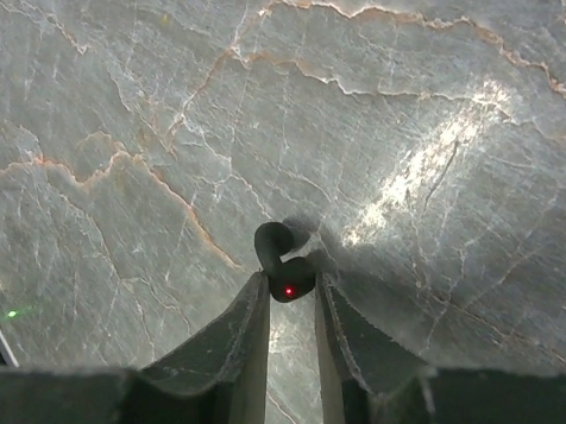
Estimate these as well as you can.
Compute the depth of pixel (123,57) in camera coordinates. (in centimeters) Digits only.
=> 19.7
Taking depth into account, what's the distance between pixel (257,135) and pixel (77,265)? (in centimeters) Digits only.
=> 13.1
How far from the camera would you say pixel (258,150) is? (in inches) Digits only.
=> 6.4
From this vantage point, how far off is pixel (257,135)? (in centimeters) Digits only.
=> 16.1
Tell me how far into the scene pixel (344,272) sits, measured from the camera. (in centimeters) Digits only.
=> 14.8
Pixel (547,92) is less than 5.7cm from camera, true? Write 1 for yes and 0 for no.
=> 0
